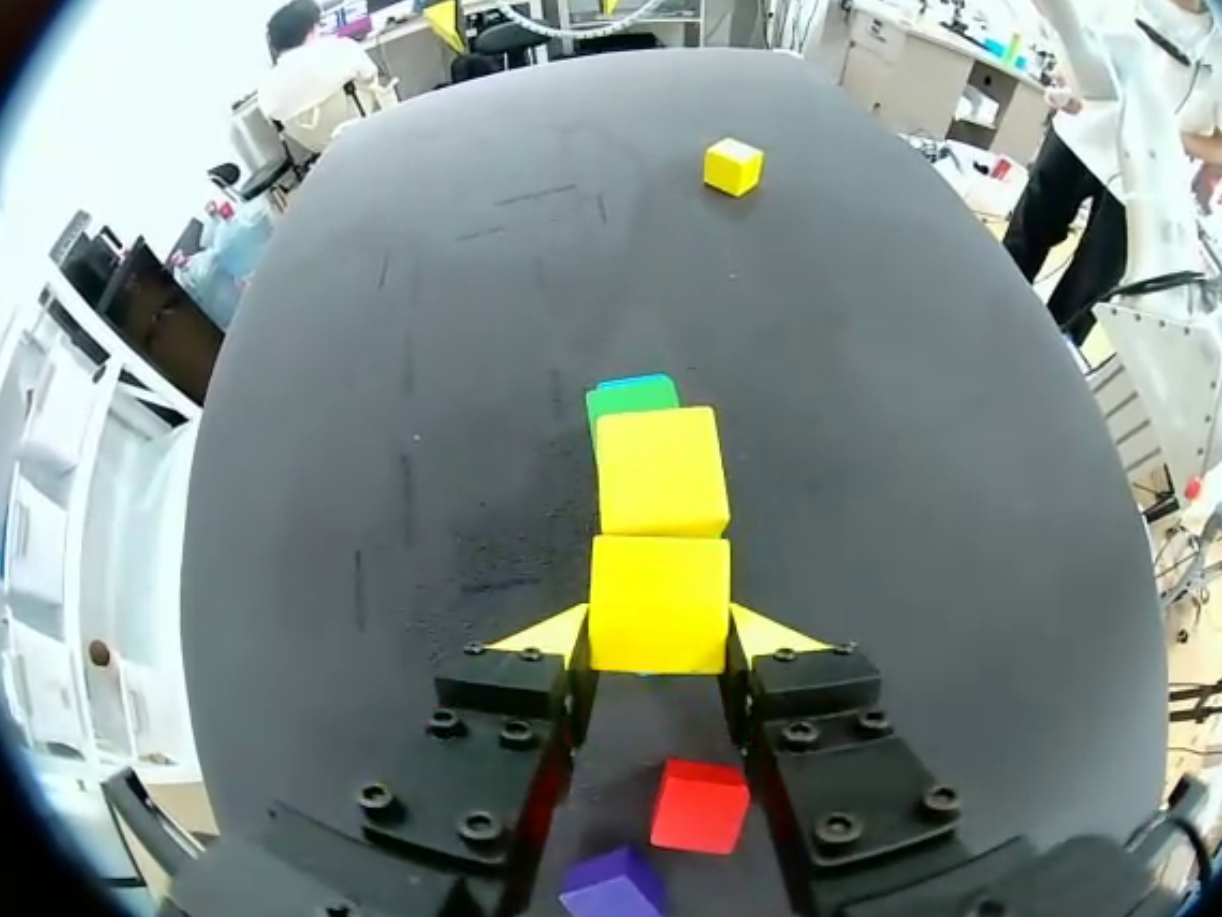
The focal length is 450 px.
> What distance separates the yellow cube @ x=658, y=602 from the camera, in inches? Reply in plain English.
In this image, the depth of the yellow cube @ x=658, y=602 is roughly 3.8 inches.
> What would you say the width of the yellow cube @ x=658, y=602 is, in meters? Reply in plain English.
For the yellow cube @ x=658, y=602, the width is 0.032 meters.
